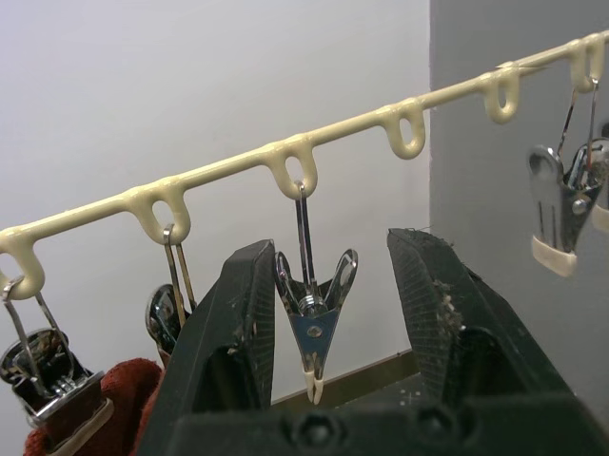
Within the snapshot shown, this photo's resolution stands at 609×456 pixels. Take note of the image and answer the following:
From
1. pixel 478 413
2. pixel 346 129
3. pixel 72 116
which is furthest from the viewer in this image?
pixel 72 116

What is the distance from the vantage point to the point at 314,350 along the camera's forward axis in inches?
4.88

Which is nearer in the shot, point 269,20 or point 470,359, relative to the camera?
point 470,359

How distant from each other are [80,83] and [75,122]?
6.0 centimetres

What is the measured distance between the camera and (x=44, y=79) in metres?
0.544

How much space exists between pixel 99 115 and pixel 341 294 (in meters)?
0.613

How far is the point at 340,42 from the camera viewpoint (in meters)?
0.633

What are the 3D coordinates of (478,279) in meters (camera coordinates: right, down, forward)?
(0.034, 0.010, 0.074)

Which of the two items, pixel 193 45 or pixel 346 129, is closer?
pixel 346 129

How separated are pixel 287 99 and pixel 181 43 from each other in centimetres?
18.8

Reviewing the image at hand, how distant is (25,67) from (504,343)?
27.10 inches

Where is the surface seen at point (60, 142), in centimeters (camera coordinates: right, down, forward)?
(-39.2, -13.6, 58.2)

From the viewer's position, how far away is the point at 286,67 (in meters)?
0.625

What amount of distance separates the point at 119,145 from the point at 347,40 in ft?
1.383

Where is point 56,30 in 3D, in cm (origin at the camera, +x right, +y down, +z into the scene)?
(-35.9, -28.1, 52.3)

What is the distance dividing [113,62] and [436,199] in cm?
63.7

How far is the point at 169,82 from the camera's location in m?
0.592

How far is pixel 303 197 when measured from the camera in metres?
0.130

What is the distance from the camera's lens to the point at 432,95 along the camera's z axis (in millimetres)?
142

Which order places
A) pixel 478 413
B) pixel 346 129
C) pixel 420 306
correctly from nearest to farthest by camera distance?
pixel 478 413
pixel 420 306
pixel 346 129

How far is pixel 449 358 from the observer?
2.60 inches

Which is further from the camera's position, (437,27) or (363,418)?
(437,27)

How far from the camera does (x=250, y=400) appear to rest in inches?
2.70
